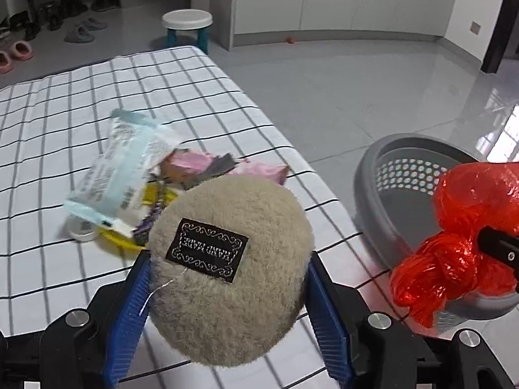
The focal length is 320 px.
Leaving out the nearer of the stool @ (182, 19) and the beige fuzzy ball @ (215, 320) to the camera, is the beige fuzzy ball @ (215, 320) the one left?
No
Pulled directly away from the camera, would the beige fuzzy ball @ (215, 320) lead the way ahead of the stool @ (182, 19)?
No
In OpenGL-style texture coordinates with v = 0 at the bottom of the image, which has the greater v, the stool @ (182, 19) or the beige fuzzy ball @ (215, 320)?
The stool
Is a leftward sweep from the image centre the one that risks meeting the yellow dish @ (118, 240)?
Yes
